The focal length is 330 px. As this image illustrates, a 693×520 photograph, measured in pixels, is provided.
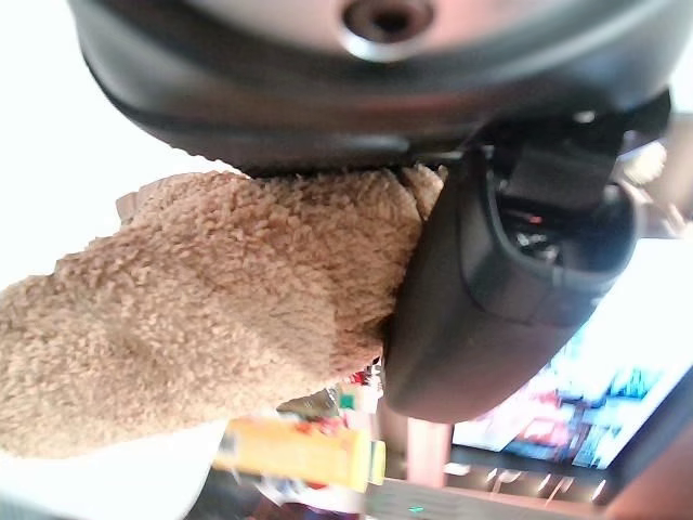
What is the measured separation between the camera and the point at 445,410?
3.41 inches

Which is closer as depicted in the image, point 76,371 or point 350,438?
point 76,371

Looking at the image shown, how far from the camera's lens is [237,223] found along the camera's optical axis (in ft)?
0.218

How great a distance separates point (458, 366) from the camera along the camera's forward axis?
7.1cm

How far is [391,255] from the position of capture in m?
0.070

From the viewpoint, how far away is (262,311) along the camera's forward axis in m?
0.075

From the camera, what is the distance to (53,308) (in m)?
0.082

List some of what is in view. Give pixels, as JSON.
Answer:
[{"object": "cloth", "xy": [205, 303]}]

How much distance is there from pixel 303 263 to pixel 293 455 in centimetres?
41.6

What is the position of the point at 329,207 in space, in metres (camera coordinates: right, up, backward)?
(-0.007, 0.014, -0.066)

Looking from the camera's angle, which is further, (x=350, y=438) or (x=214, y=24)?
(x=350, y=438)

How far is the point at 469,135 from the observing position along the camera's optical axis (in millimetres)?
55

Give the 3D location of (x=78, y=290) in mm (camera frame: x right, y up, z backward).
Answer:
(-71, -4, -81)

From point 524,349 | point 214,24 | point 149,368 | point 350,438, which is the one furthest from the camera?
point 350,438

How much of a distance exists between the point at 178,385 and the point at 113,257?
0.036m

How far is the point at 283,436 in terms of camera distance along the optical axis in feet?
1.379

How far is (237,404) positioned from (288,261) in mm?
49

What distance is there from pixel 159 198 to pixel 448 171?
6.8cm
